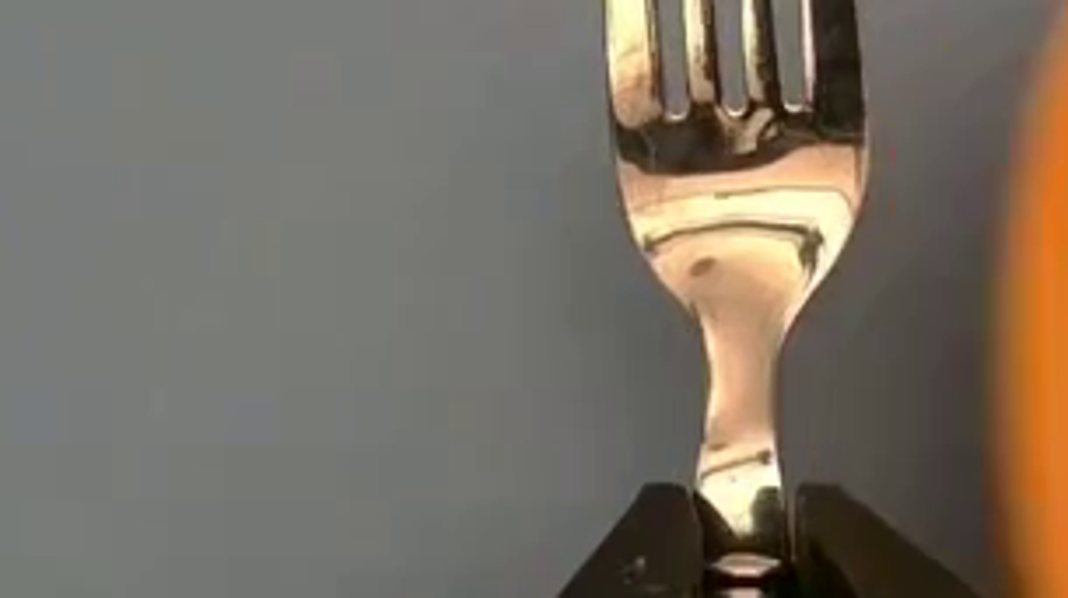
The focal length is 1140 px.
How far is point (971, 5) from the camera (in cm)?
17.5
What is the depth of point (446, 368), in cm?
14.0
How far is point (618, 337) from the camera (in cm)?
14.6
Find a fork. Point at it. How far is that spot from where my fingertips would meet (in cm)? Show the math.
Where the fingertips would meet: at (731, 556), depth ≈ 11.0 cm
Fork: at (737, 166), depth ≈ 11.1 cm
Ahead = object depth - fingertip depth = 11.1 - 11.0 = 0.1 cm
Right of the fingertips ≈ 0.1 cm
Down from the fingertips ≈ -3.8 cm
Straight-line distance = √(ahead² + right² + down²) = √(0.1² + 0.1² + (-3.8)²) = 3.8 cm
